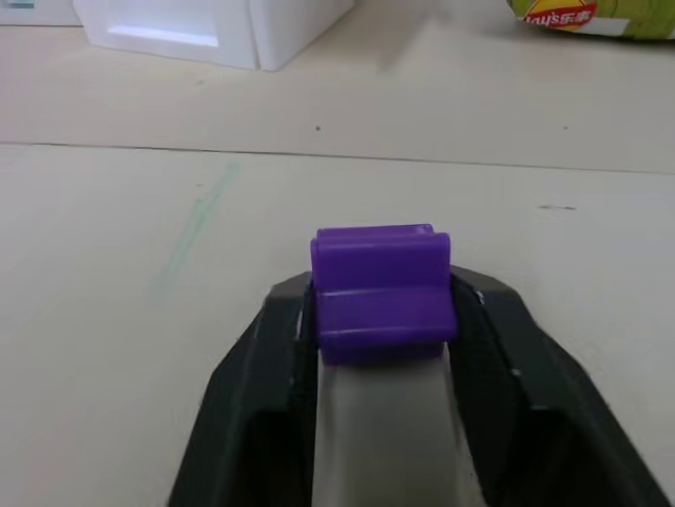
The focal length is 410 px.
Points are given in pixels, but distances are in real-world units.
distance from the spot at pixel <340, 312> to the spot at pixel <220, 189> - 8.9 cm
the purple block near <382, 283> camera range - 8.7 cm
the spot at pixel <561, 213> depth from viewpoint - 13.6 cm
the spot at pixel <243, 61>/the spot at pixel <378, 325> farther from lens - The spot at pixel <243, 61>
the spot at pixel <418, 371> depth - 9.6 cm
distance from the spot at pixel <418, 371> to the purple block near <382, 283> - 2.5 cm
camera range to the spot at pixel <340, 312> - 8.3 cm
